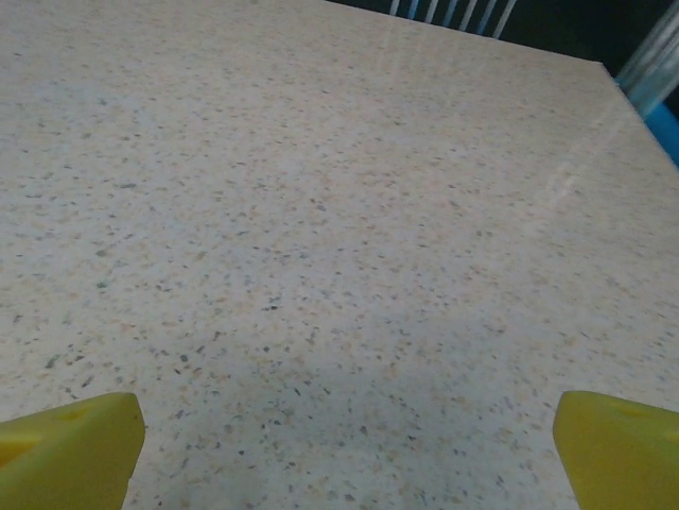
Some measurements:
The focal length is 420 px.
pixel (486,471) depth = 16.4cm
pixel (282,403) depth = 16.4cm
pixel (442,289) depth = 21.5cm
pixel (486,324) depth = 20.7cm
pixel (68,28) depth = 28.6cm
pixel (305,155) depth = 25.6cm
